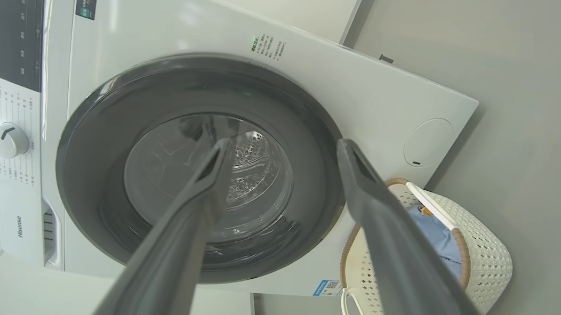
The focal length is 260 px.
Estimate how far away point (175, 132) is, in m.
0.433
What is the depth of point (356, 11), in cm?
104.6
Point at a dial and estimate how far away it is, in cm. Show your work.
Pixel: (7, 140)
Endpoints: (2, 123), (15, 156)
Apparent size = √((15 − 2)² + (156 − 123)²) = 35 px
Physical size ≈ 5.2 cm
Depth = focal length × physical size / apparent size = 260 × 5.2 / 35 = 38.6 cm
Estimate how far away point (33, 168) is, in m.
0.407
